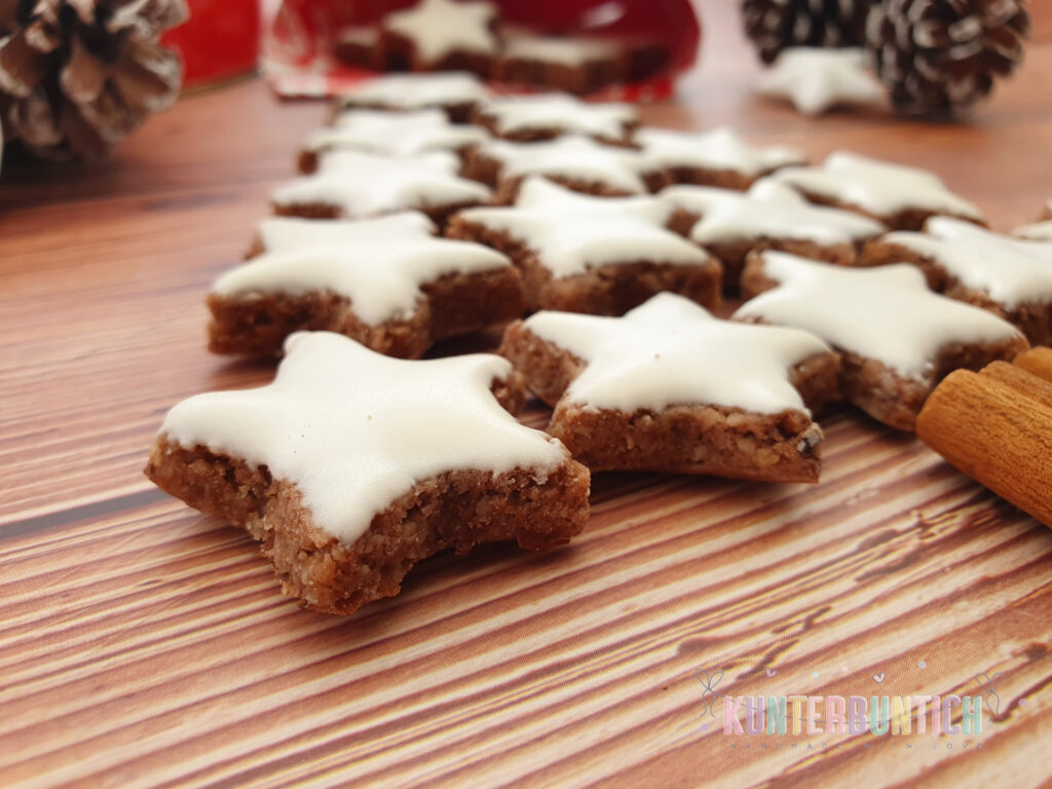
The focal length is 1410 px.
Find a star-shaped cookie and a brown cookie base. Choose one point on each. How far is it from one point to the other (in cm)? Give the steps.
Star-shaped cookie: at (370, 467), depth ≈ 14.9 cm
Brown cookie base: at (388, 532), depth ≈ 14.7 cm
Offset across the image ≈ 0.7 cm
Depth offset = 14.9 − 14.7 = 0.2 cm
Distance = √(offset across the image² + depth offset²) = √(0.7² + 0.2²) = 0.7 cm
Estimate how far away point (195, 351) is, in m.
0.197
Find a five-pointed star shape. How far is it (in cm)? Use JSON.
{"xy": [363, 426], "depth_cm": 15.5}
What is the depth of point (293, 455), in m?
0.152
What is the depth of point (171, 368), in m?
0.193
